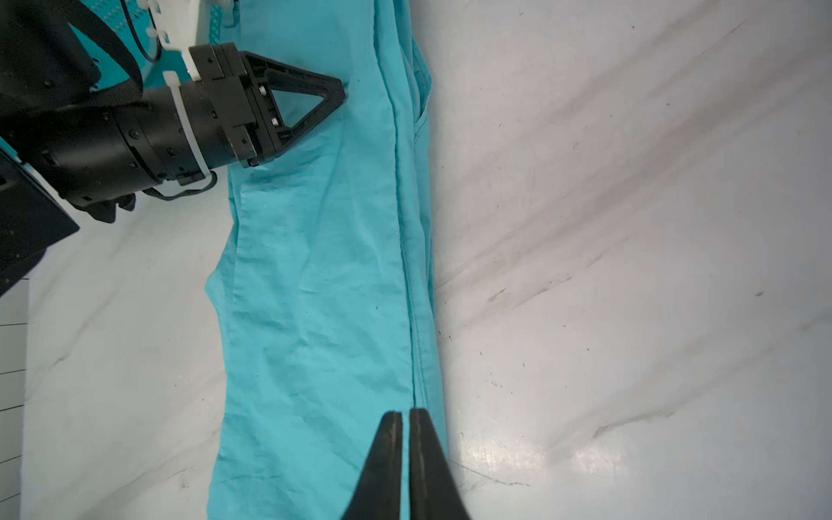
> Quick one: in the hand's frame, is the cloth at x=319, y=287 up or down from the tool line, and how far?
2.0 inches down
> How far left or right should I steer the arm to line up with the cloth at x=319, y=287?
3.2 inches to the left
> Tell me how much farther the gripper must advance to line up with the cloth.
~6.5 inches
